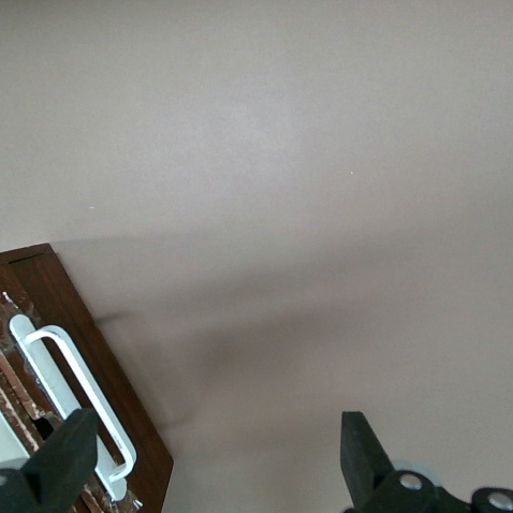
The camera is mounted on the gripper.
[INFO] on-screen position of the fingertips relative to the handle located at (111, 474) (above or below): Above
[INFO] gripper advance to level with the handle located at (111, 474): 22.6 centimetres
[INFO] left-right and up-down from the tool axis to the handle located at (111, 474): Left by 12.4 centimetres / down by 20.2 centimetres
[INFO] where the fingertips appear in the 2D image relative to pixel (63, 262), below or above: Below
